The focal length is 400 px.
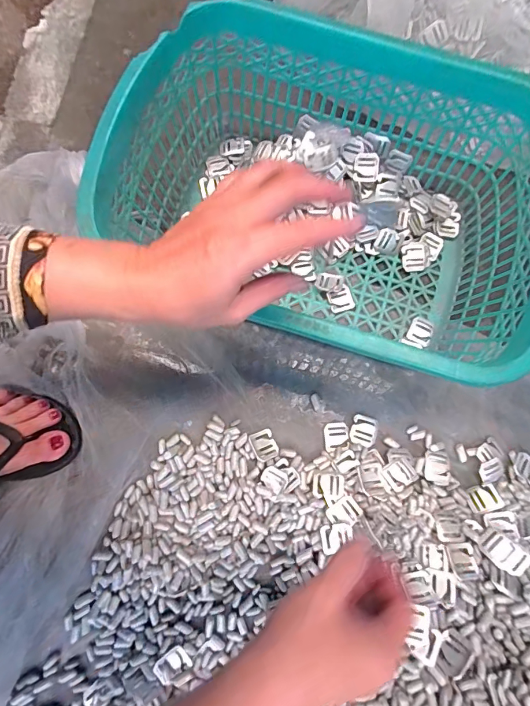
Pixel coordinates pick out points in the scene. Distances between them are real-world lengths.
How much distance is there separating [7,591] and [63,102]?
620 millimetres

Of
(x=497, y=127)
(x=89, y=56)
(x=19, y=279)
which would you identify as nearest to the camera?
(x=19, y=279)

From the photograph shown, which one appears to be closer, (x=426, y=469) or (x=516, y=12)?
(x=426, y=469)

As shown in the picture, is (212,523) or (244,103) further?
(244,103)

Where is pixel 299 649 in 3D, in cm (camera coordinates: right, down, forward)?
(1.8, 15.6, 20.8)

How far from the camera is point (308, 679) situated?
0.20 m

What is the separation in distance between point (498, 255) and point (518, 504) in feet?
0.94

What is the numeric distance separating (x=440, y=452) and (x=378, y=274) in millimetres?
237

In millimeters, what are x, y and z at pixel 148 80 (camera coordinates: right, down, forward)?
(-119, -277, 407)

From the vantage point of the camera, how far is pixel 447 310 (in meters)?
0.51

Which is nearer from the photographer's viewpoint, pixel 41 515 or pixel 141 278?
pixel 141 278

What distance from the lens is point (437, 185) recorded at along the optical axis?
533 millimetres

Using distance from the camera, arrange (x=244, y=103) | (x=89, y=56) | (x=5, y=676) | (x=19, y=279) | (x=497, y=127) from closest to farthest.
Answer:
(x=19, y=279), (x=5, y=676), (x=497, y=127), (x=244, y=103), (x=89, y=56)

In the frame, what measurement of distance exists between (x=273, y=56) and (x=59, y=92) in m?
0.33

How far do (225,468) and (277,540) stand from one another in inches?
3.88

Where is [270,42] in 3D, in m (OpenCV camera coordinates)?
(0.007, -0.346, 0.446)

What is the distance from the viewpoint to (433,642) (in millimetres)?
369

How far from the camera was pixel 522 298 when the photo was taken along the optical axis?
0.39m

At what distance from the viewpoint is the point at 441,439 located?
0.48 metres

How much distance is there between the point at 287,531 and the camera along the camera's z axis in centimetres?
44.5

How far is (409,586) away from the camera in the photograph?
0.39 meters

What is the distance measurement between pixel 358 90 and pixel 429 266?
0.745 feet

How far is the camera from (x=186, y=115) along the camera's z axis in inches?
19.14
